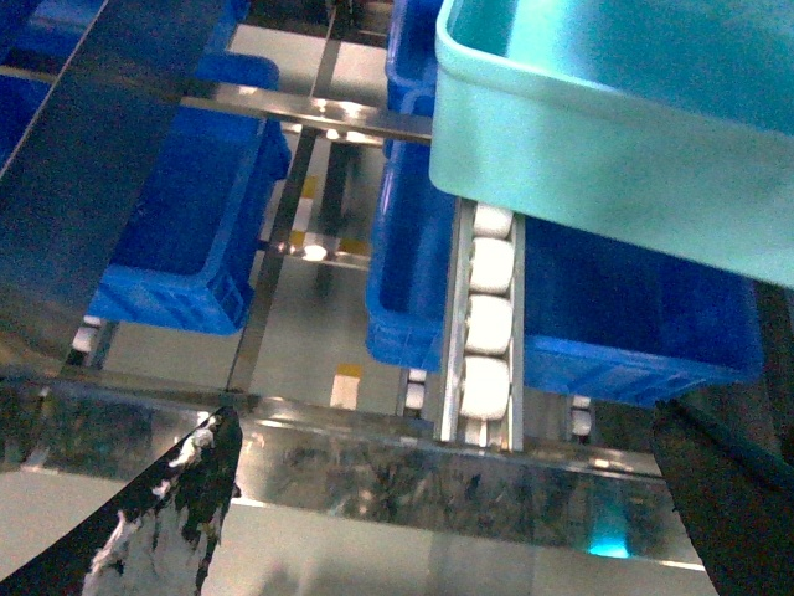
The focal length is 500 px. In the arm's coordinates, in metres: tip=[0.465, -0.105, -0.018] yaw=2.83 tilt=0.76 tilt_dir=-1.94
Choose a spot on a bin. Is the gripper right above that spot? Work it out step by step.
Bin: pixel (608, 138)
Going straight down, the gripper lands at: (414, 422)
Offset right in the picture ≈ 0.085 m
Offset up in the picture ≈ 0.119 m
Picture right, in the arm's axes = (cos(yaw), sin(yaw)) = (cos(2.83), sin(2.83)) = (-0.952, 0.307)
Picture up, in the arm's axes = (-sin(yaw), cos(yaw)) = (-0.307, -0.952)
Move = offset right * picture right + offset up * picture up = 0.085 * (-0.952, 0.307) + 0.119 * (-0.307, -0.952) = (-0.117, -0.087) m
New position = tip + move = (0.465, -0.105) + (-0.117, -0.087) = (0.348, -0.192) m
Distance to move = sqrt((-0.117)^2 + (-0.087)^2) = 0.146 m
Lined up (within 0.02 m)? 0.146 >= 0.02, so no
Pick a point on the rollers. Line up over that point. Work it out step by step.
Rollers: pixel (490, 323)
Going straight down, the gripper lands at: (414, 422)
Offset right in the picture ≈ 0.043 m
Offset up in the picture ≈ 0.050 m
Picture right, in the arm's axes = (cos(yaw), sin(yaw)) = (cos(2.83), sin(2.83)) = (-0.952, 0.307)
Picture up, in the arm's axes = (-sin(yaw), cos(yaw)) = (-0.307, -0.952)
Move = offset right * picture right + offset up * picture up = 0.043 * (-0.952, 0.307) + 0.050 * (-0.307, -0.952) = (-0.056, -0.034) m
New position = tip + move = (0.465, -0.105) + (-0.056, -0.034) = (0.409, -0.139) m
Distance to move = sqrt((-0.056)^2 + (-0.034)^2) = 0.066 m
Lined up to begin with (within 0.02 m)? 0.066 >= 0.02, so no
